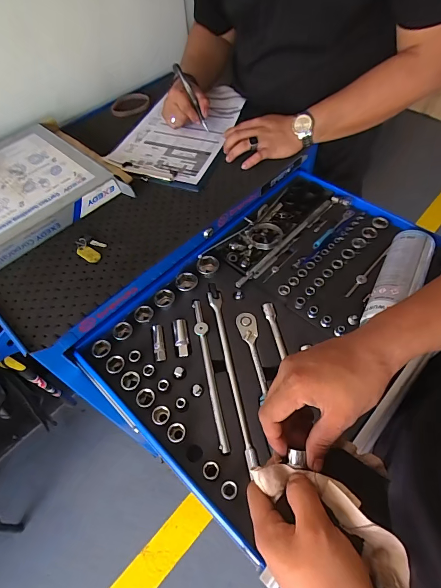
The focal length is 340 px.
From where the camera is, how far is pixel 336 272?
1.968ft

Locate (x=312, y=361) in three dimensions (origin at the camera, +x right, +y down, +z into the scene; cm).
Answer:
(8.3, 6.1, 30.9)

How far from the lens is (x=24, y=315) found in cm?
49.2

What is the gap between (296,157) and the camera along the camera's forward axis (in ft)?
2.231

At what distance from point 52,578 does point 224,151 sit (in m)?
1.360

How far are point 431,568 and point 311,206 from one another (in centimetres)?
59.2

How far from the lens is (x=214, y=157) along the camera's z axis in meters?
0.686

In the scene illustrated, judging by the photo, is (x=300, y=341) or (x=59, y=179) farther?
(x=59, y=179)

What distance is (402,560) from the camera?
0.258 m

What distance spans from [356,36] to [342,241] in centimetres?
34.1

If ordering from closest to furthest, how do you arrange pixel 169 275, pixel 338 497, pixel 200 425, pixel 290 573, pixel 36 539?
pixel 290 573 < pixel 338 497 < pixel 200 425 < pixel 169 275 < pixel 36 539

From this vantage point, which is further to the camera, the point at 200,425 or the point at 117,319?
the point at 117,319

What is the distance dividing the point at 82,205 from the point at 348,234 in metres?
0.489

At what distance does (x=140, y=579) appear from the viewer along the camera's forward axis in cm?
106.7

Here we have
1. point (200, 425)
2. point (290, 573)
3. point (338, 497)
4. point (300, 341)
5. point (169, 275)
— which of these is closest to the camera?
point (290, 573)

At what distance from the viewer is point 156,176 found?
25.76 inches

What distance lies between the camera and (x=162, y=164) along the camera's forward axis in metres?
0.673

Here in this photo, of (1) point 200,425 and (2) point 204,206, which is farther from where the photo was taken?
(2) point 204,206

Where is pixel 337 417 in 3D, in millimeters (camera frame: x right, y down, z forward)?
(104, 110, 304)

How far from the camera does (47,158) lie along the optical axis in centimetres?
63.9

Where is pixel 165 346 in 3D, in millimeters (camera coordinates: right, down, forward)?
(-88, 84, 545)

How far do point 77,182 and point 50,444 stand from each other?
44.12 inches

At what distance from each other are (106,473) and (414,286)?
1240 mm
